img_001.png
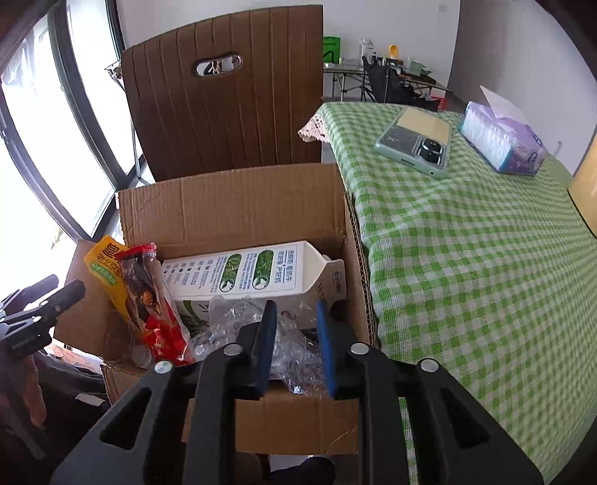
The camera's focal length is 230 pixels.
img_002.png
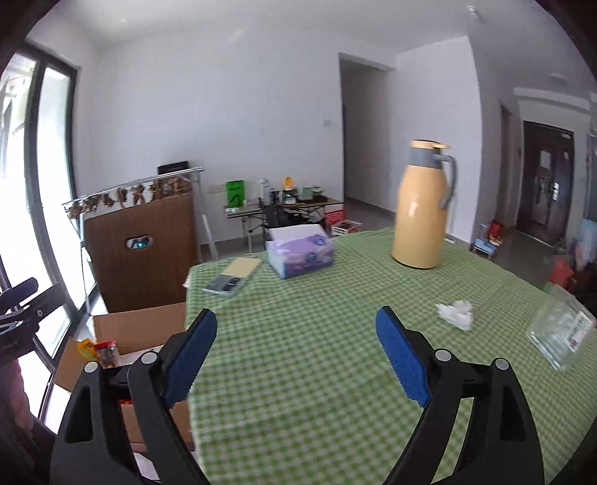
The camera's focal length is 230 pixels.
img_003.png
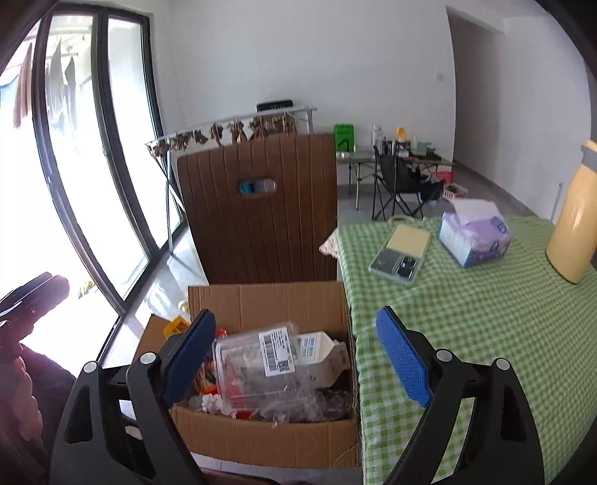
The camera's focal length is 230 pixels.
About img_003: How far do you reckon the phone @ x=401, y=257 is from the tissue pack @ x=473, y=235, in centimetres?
13.8 centimetres or so.
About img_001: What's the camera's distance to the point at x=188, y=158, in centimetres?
Its depth is about 41.7 centimetres.
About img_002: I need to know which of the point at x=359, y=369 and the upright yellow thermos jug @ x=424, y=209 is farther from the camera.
The upright yellow thermos jug @ x=424, y=209 is further.
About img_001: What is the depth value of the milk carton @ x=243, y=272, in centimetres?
Roughly 23.0 centimetres from the viewpoint.
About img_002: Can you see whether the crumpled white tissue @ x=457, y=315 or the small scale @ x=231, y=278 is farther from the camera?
The more distant is the small scale.
